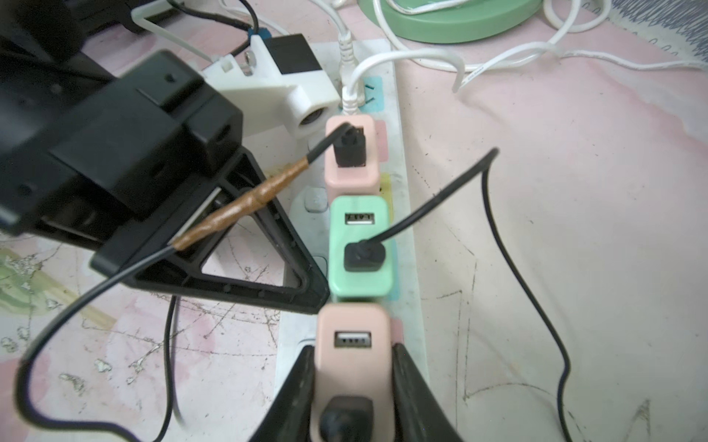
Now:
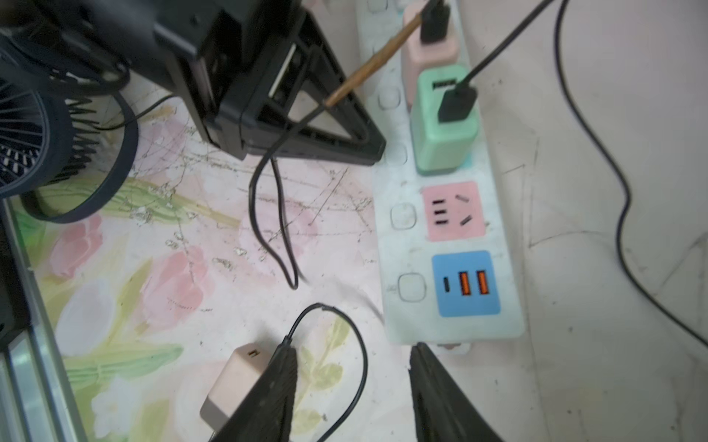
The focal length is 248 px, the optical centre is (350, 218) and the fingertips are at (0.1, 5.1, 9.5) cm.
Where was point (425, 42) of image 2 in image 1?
[341, 165]
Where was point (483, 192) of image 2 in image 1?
[409, 333]
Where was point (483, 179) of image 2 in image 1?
[410, 316]
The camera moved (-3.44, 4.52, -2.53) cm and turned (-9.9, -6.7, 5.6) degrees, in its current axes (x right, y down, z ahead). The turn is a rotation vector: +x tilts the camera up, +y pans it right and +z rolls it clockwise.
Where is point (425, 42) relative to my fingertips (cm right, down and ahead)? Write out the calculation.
Same point in image 1: (341, 165)
Lens distortion: small, but non-square pixels can throw off triangulation
Depth ≈ 13.1 cm
Right of the camera ≈ 4.0 cm
Down from the camera ≈ -8.7 cm
From the fingertips = (right, down, depth) - fingertips = (4.0, -8.7, 13.1) - (0.1, 5.1, 9.5) = (3.9, -13.8, 3.6) cm
If I closed now, would that point be between the fingertips? no
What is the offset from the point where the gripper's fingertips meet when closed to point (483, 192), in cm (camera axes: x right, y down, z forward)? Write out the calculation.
Same point in image 1: (409, 333)
Lens distortion: small, but non-square pixels can throw off triangulation
Depth ≈ 15.5 cm
Right of the camera = (x - centre x) * depth / focal length = (483 - 350) * 15.5 / 248 = 8.3 cm
Down from the camera = (y - centre y) * depth / focal length = (192 - 218) * 15.5 / 248 = -1.6 cm
From the fingertips = (right, down, depth) - fingertips = (8.3, -1.6, 15.5) - (0.1, 5.1, 9.5) = (8.2, -6.7, 6.0) cm
If I closed now, would that point be between the fingertips? no
